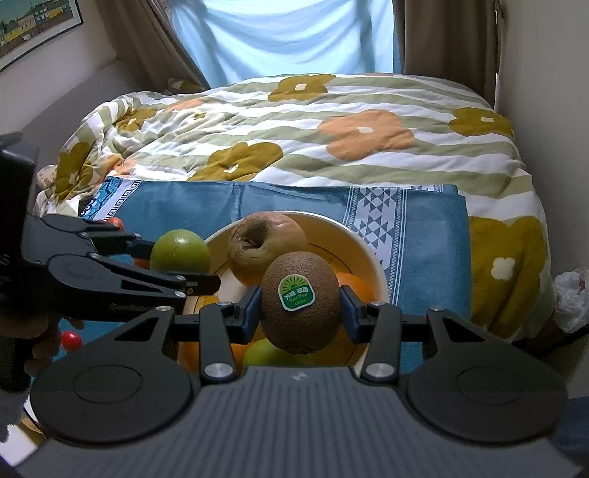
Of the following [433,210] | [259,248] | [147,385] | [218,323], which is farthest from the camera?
[433,210]

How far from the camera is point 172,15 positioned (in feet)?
4.027

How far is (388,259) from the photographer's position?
266 mm

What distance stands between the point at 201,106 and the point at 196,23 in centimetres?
75.9

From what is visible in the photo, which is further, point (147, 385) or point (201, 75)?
point (201, 75)

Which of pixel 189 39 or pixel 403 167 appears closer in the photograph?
pixel 403 167

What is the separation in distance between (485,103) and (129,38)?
2066 millimetres

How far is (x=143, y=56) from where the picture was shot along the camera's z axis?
1353 millimetres

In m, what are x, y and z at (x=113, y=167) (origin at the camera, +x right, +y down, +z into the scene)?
(-0.811, -0.265, 0.990)

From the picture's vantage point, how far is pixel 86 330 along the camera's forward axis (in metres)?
0.262

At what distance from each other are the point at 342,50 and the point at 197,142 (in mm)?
957

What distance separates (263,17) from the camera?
3.946 feet

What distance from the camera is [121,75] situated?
1.326 metres

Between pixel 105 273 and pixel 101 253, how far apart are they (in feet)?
0.218

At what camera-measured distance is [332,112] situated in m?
0.879

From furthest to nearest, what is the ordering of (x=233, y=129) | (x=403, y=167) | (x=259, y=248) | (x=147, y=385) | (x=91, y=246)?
(x=233, y=129), (x=403, y=167), (x=259, y=248), (x=91, y=246), (x=147, y=385)

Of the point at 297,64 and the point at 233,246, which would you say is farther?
the point at 297,64

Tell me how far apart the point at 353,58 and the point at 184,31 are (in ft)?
3.573

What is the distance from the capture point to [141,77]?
4.813 ft

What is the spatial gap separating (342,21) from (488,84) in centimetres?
81.4

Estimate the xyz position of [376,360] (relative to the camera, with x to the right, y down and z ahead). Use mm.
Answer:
(20, 34, 62)

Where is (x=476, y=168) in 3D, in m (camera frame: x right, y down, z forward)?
(0.438, -0.145, 0.561)

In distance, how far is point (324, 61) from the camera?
1343mm
